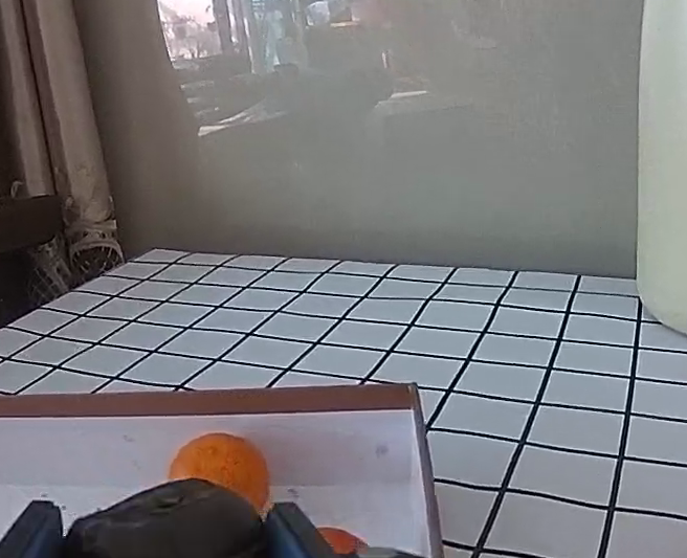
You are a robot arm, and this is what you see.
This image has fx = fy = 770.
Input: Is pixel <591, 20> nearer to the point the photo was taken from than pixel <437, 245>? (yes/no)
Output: Yes.
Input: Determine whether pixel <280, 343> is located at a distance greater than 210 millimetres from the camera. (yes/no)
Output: Yes.
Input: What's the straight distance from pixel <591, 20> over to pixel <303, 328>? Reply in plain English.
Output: My estimate is 301 millimetres.
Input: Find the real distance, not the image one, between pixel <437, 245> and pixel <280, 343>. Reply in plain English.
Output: My estimate is 198 millimetres.
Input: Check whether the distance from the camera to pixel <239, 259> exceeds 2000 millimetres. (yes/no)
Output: No.
